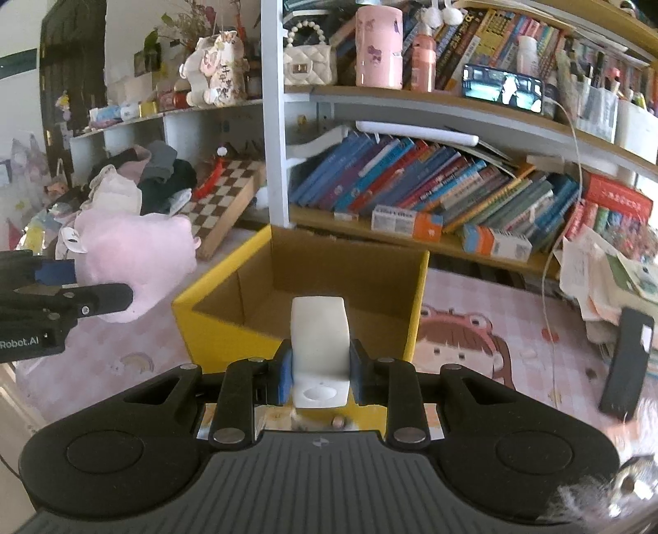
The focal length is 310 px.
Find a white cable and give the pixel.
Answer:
(543,279)

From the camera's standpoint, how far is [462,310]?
0.46 metres

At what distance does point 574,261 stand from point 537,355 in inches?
8.11

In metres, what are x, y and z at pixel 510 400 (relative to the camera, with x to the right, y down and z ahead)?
(0.048, 0.032, 0.062)

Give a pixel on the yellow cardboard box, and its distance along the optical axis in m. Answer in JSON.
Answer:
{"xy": [394, 283], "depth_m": 0.417}

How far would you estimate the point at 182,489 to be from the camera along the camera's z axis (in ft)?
0.12

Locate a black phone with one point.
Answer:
(627, 362)

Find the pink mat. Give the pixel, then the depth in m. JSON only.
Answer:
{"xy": [493, 321], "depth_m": 0.436}

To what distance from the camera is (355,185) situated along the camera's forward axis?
2.129ft

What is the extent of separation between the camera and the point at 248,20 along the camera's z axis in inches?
24.76

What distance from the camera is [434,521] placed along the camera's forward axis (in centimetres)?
3.3

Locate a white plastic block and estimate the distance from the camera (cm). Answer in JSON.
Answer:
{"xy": [318, 341], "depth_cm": 13.4}

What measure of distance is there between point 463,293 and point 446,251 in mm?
104

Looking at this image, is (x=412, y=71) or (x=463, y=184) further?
(x=463, y=184)

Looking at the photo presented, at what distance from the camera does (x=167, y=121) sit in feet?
2.41

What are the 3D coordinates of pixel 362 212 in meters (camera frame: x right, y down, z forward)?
(0.094, -0.134, 0.666)

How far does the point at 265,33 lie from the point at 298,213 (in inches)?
16.24

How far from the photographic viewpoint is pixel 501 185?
0.52 metres

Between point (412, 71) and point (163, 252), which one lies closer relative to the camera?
point (163, 252)

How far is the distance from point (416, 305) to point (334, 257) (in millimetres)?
165

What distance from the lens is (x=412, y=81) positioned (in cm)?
45.0

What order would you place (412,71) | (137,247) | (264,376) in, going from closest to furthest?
(264,376) < (137,247) < (412,71)
